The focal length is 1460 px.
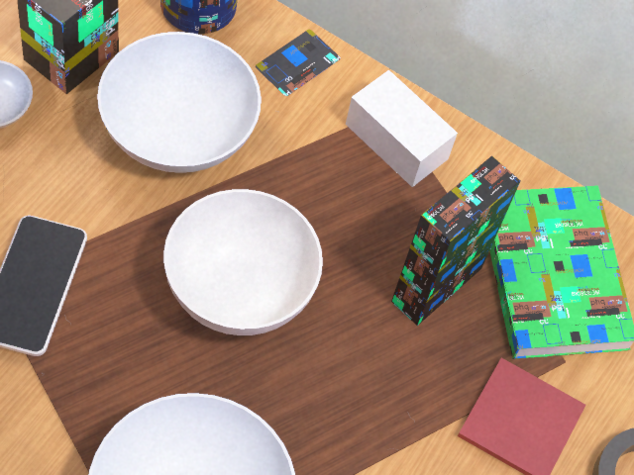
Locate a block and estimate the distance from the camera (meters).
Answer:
[400,128], 1.564 meters

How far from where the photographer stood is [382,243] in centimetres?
155.3

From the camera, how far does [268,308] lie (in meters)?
1.493

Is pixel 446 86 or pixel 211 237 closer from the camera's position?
pixel 211 237

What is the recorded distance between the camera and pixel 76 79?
1.600 meters

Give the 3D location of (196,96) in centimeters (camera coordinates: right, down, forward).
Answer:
(-13.3, -15.6, 161.5)

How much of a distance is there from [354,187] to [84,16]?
339 mm

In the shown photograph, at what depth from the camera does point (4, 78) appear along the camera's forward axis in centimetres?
159.5

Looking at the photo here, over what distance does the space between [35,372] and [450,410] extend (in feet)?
1.362

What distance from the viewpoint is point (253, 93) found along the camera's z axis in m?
1.575

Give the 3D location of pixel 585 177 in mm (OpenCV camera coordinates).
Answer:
(364, -81, 1972)

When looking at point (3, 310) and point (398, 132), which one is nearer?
point (3, 310)

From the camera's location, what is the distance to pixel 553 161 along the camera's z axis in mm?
1988

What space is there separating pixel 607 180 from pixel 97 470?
2.940ft

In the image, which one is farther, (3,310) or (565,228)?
(565,228)

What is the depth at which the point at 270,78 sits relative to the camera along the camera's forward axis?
164.4 centimetres

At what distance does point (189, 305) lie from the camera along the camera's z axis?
55.81 inches

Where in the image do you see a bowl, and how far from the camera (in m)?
[178,101], 1.611 m

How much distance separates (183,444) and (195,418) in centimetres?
3.0
